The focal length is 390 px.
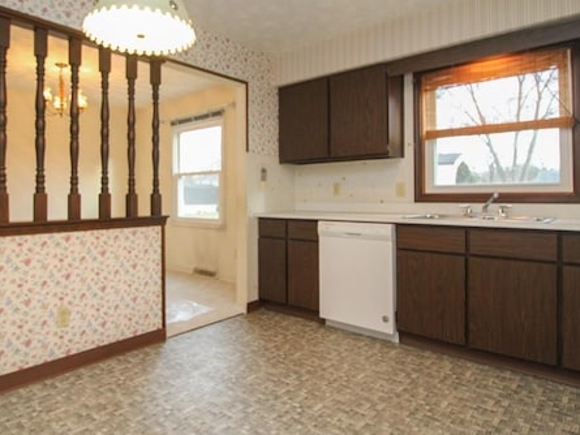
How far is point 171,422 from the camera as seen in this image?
184cm

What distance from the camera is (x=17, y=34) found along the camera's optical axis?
118 inches

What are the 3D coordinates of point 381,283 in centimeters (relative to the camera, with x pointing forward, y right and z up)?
(301, 65, -48)

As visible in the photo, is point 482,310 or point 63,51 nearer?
point 482,310

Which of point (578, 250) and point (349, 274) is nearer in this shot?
point (578, 250)

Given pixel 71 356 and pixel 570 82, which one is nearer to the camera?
pixel 71 356

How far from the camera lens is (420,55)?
3.16 meters

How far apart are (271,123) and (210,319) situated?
1989 millimetres

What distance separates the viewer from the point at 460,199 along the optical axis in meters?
3.25

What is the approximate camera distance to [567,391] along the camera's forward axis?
237cm

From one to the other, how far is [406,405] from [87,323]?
6.36 feet

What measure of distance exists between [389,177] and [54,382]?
298 cm

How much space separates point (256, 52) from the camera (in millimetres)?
3720

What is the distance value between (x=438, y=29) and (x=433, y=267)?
5.74ft

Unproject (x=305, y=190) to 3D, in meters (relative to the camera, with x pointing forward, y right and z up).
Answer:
(4.18, 0.15, 0.29)

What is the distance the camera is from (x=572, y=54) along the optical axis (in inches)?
110

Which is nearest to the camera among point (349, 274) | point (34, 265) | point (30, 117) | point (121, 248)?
point (34, 265)

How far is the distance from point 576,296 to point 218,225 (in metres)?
3.57

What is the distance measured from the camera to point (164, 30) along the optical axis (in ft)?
4.55

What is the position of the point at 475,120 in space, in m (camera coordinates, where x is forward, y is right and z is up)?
(3.21, 1.40, 0.76)

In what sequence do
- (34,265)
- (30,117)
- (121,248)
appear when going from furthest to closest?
(30,117) → (121,248) → (34,265)

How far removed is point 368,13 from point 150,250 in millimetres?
2442

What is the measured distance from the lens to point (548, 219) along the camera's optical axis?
2.78 m
